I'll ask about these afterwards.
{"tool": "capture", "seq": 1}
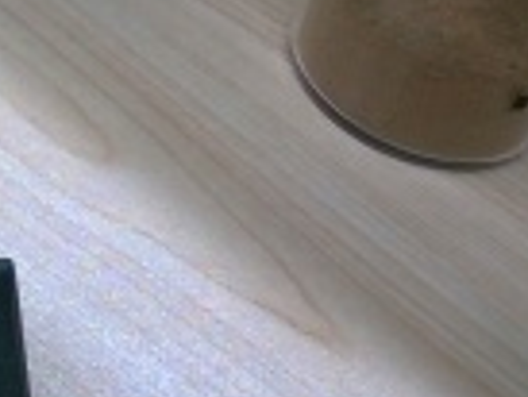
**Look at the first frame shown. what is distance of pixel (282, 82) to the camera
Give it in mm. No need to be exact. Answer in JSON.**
{"answer_mm": 169}

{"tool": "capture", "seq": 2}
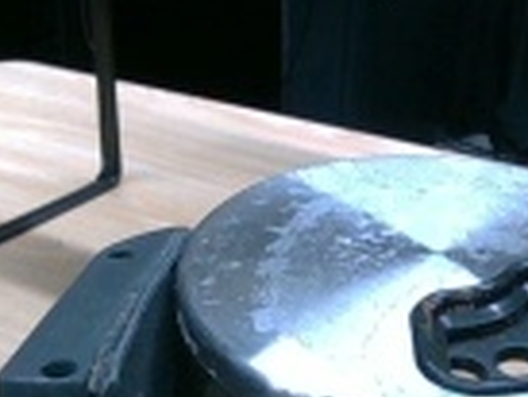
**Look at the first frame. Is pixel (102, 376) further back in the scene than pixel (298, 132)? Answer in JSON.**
{"answer": false}

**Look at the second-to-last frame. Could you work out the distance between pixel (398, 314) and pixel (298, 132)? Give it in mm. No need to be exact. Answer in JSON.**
{"answer_mm": 42}

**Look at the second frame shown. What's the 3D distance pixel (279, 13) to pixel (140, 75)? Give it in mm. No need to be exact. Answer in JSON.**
{"answer_mm": 304}

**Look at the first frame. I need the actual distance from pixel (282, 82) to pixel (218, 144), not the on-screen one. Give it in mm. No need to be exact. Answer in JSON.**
{"answer_mm": 24}

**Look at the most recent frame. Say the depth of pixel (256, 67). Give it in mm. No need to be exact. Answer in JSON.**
{"answer_mm": 1578}

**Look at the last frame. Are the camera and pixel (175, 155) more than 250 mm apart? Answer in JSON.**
{"answer": true}

